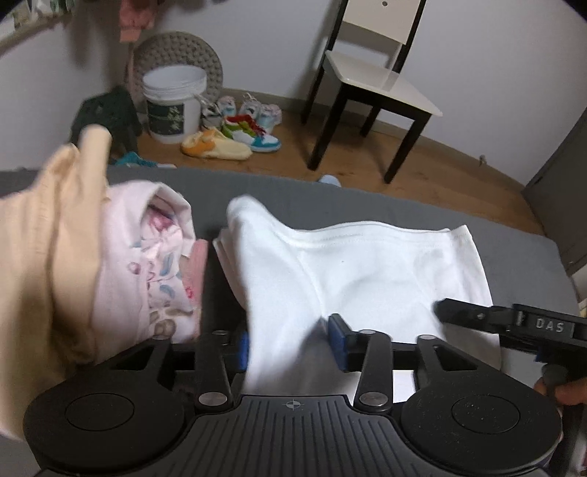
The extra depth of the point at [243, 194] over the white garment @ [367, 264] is 6.9 cm.
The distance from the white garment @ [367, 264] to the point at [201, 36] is 130.4 cm.
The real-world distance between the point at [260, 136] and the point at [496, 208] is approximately 145.3 cm.
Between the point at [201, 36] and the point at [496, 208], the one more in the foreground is the point at [201, 36].
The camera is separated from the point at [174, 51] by 90.5 cm.
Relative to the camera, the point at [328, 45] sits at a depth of 87.7 cm.
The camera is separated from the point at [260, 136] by 101.7 cm.
